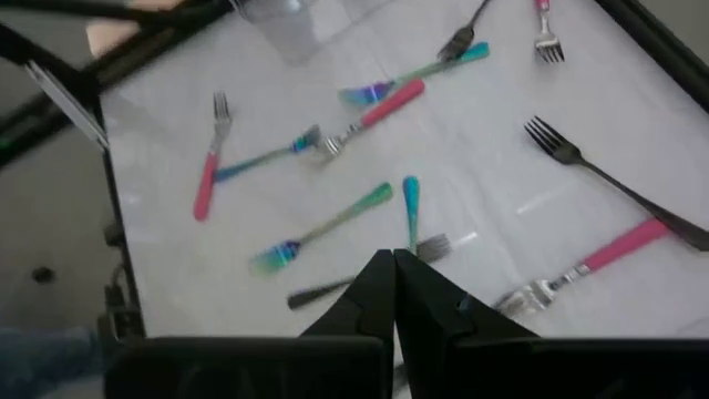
Operator: how much to nudge the hand left or right for the slim black fork handle @ (688, 232)
Robot: 0.310 m to the right or so.
Operator: How far from the tips of my gripper is the dark fork @ (555, 144)?
Robot: It measures 0.374 m.
Operator: If the gripper moves 0.31 m in the direction it points, is it still short of the slim black fork handle @ (688, 232), or not? (Y/N)
Robot: N.
Operator: Relative to my fingertips, how far to the side is the teal handle @ (412, 190)?
Robot: About 0.058 m to the right.
Operator: How much reach is still needed along the approach axis to get level with the teal handle @ (412, 190)?
Robot: 0.320 m from the fingertips.
